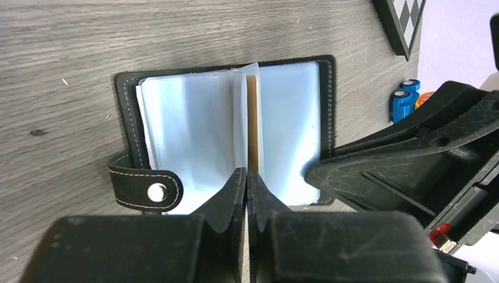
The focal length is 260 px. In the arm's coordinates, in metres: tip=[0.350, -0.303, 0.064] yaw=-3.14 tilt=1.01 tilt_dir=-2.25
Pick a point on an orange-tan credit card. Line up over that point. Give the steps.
Orange-tan credit card: at (253, 127)
Where the gripper would land: (198, 160)
Error right in the image ≈ 0.003 m
Error up in the image ≈ 0.028 m
Image right, in the arm's axes = (cos(yaw), sin(yaw)) = (cos(-3.14), sin(-3.14)) = (-1.000, -0.002)
Image up, in the arm's axes = (-sin(yaw), cos(yaw)) = (0.002, -1.000)
Move = error right * image right + error up * image up = 0.003 * (-1.000, -0.002) + 0.028 * (0.002, -1.000) = (-0.003, -0.028) m
New position = tip + move = (0.350, -0.303) + (-0.003, -0.028) = (0.347, -0.331) m
Distance to move = sqrt((-0.003)^2 + (-0.028)^2) = 0.028 m
Already lined up (within 0.02 m)? 0.028 >= 0.02, so no
